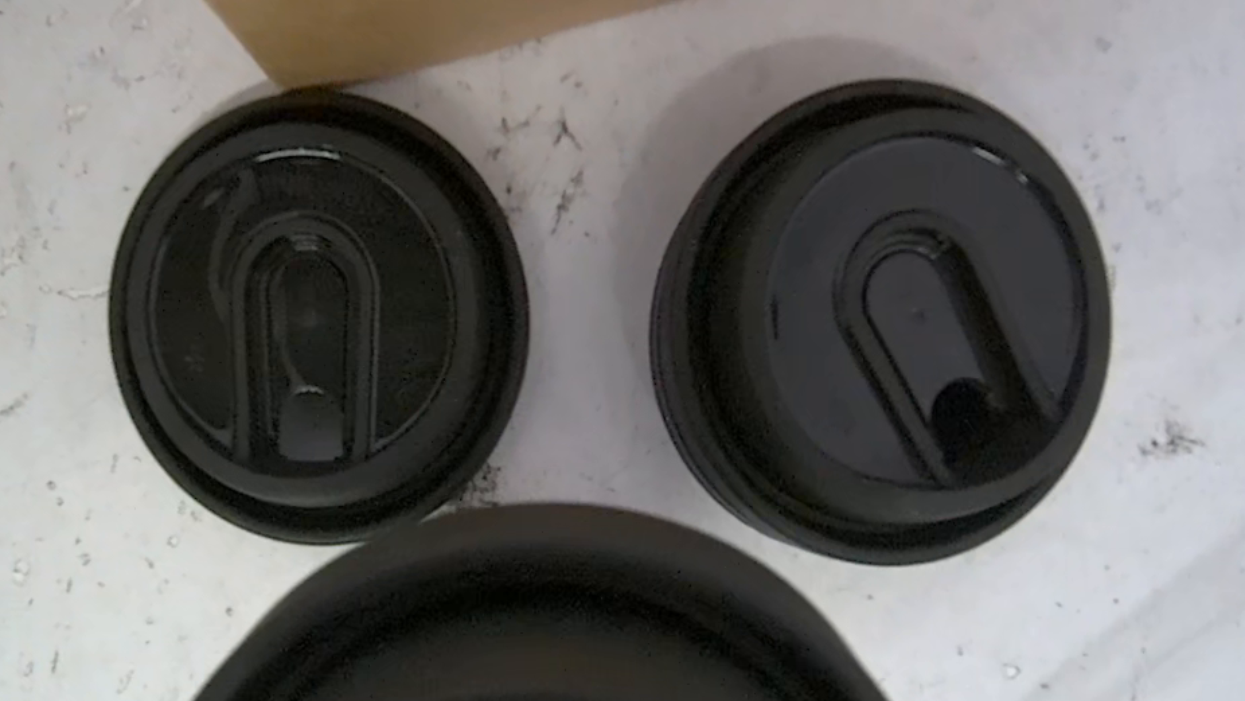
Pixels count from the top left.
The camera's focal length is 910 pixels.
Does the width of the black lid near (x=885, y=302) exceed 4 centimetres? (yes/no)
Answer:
Yes.
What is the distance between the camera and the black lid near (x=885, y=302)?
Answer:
About 169 millimetres.
